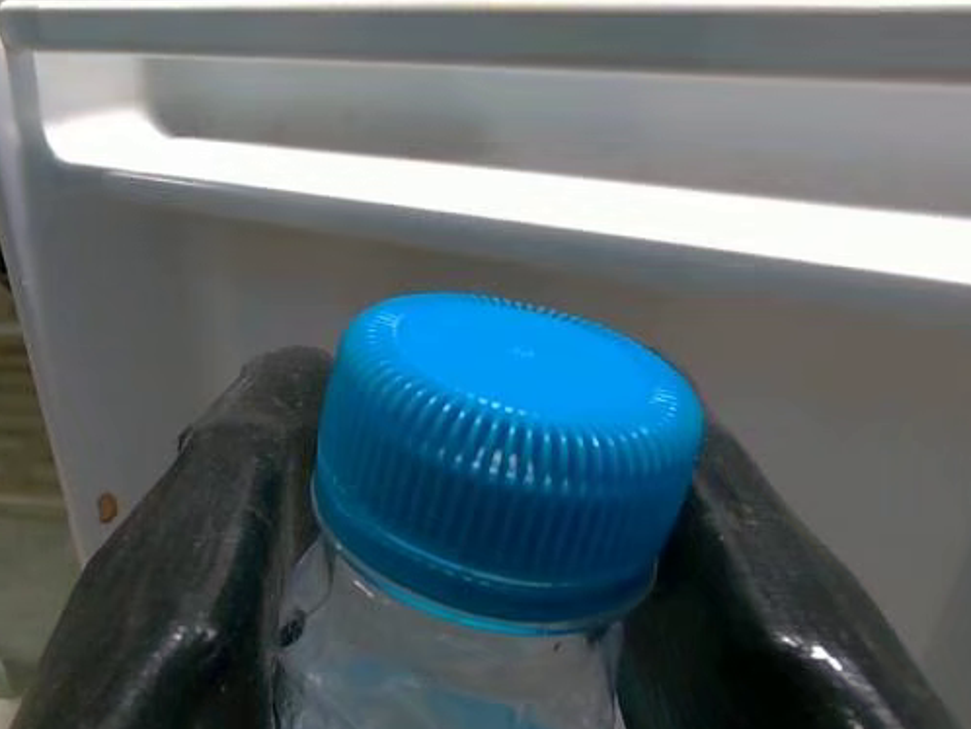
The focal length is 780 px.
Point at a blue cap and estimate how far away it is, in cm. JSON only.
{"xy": [507, 459], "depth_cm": 5.8}
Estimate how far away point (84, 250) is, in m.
0.288
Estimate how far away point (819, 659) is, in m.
0.056
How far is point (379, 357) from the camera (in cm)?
6.6
